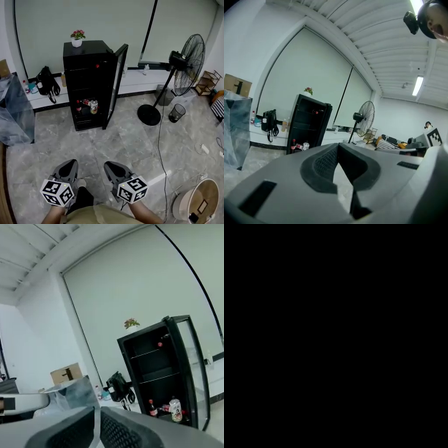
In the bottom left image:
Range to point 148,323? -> Around 139.0 cm.
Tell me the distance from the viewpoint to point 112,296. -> Around 154.2 cm.
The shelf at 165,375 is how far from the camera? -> Around 95.9 cm.
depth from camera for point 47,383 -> Around 160.4 cm.
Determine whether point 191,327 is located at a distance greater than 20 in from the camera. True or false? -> True.
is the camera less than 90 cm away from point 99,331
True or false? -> False.
